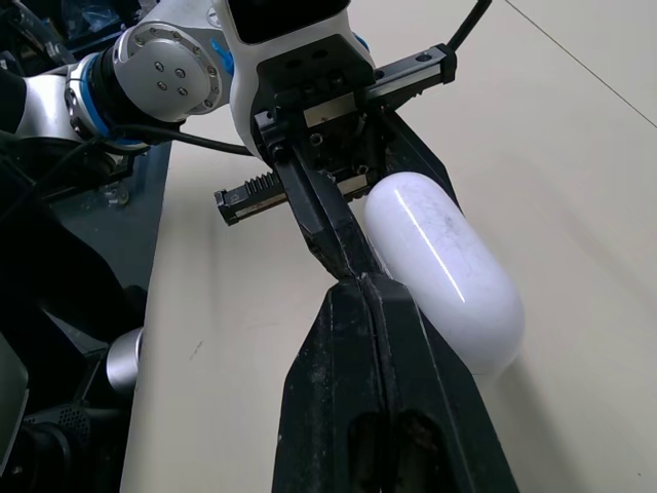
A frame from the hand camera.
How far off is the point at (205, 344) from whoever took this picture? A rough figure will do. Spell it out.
two hundred sixty-five millimetres
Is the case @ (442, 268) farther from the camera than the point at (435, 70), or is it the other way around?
the point at (435, 70)
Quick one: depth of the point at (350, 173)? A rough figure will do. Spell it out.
one hundred fifty-seven millimetres
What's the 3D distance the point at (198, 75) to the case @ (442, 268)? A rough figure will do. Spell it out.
two hundred one millimetres
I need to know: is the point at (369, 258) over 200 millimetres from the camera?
nope
